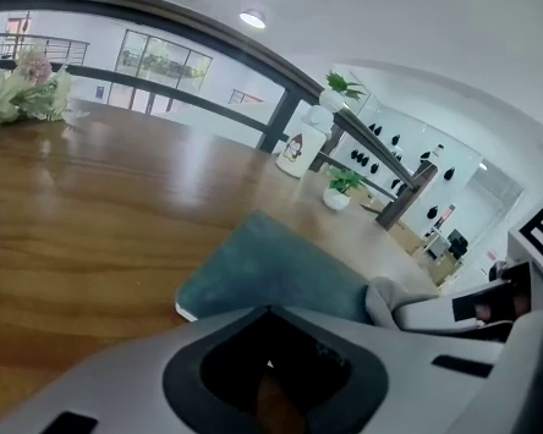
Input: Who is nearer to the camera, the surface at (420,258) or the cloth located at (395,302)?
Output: the cloth located at (395,302)
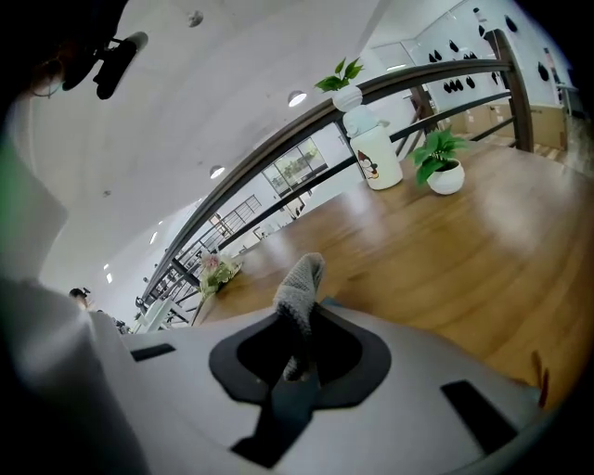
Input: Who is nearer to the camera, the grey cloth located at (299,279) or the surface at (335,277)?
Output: the grey cloth located at (299,279)
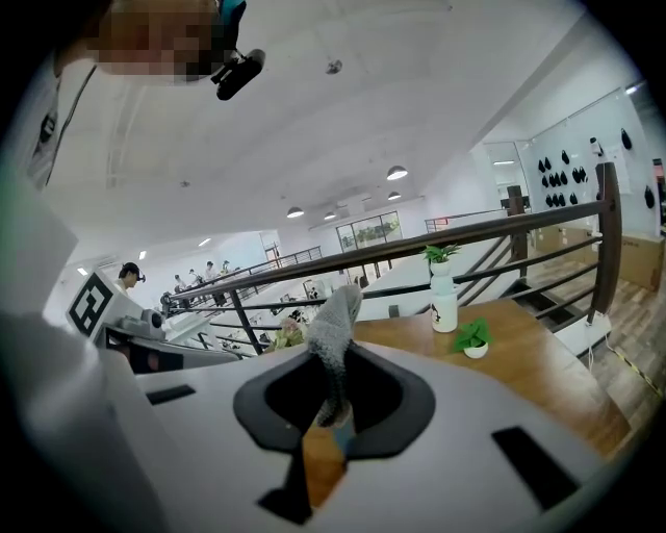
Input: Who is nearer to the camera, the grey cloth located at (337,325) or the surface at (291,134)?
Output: the grey cloth located at (337,325)
